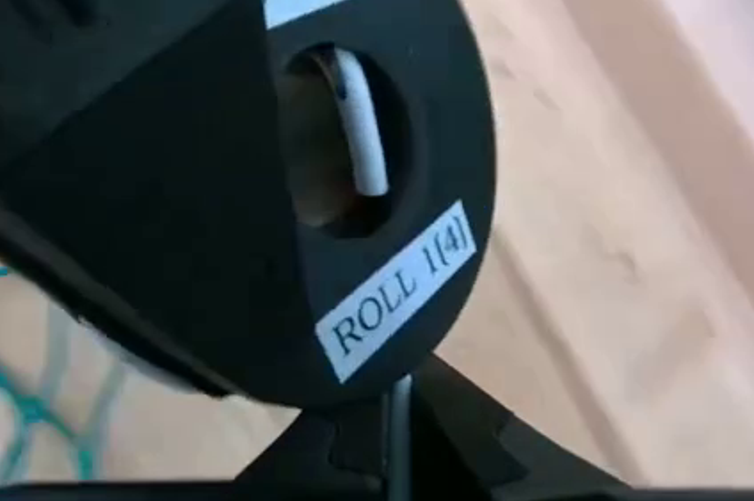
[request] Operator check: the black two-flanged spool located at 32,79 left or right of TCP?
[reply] left
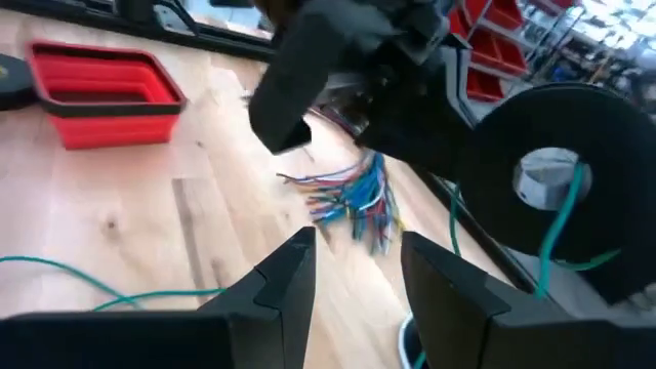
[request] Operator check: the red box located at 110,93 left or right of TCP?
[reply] left
